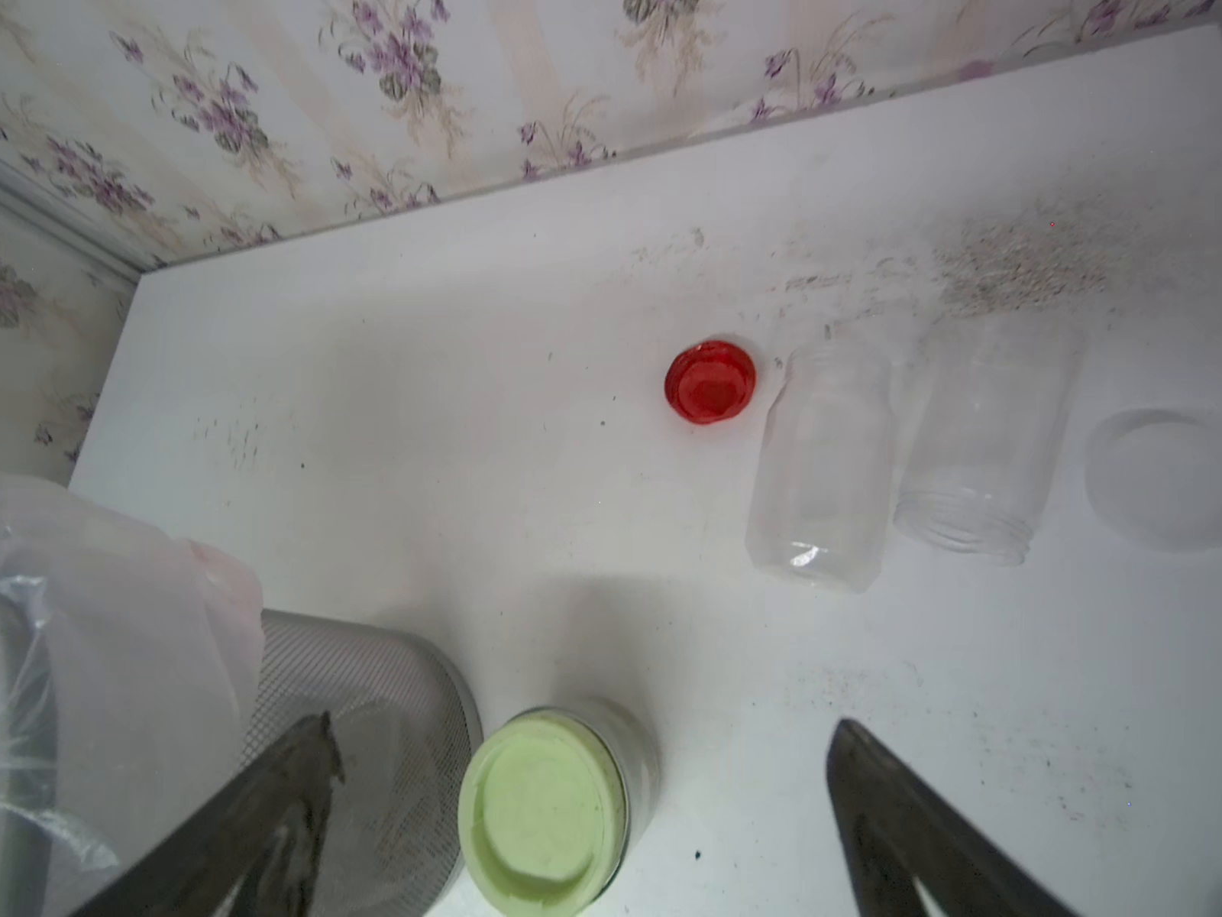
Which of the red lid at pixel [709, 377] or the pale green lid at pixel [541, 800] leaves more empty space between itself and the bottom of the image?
The red lid.
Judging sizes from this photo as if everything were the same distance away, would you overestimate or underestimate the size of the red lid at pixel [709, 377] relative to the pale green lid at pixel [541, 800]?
Underestimate.
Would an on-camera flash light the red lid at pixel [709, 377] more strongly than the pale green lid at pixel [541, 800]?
No.
